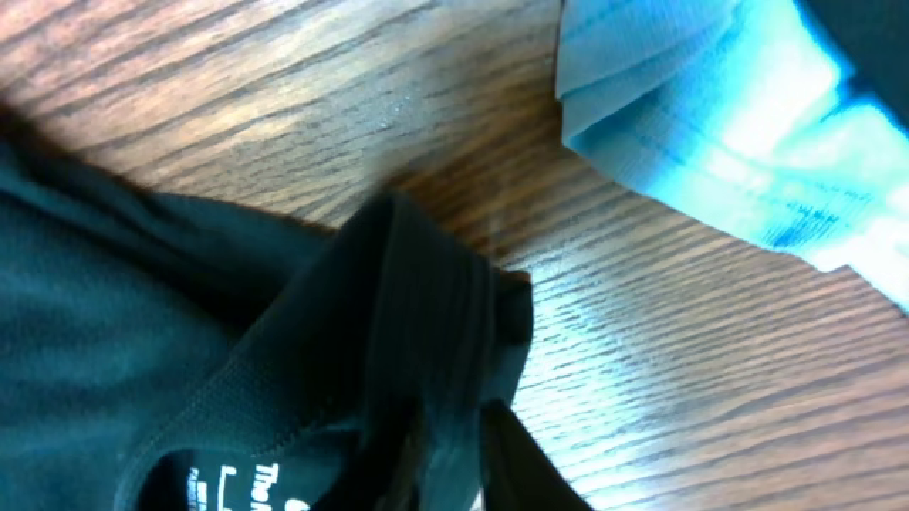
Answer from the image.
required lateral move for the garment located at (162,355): left
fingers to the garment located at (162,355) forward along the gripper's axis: 26 millimetres
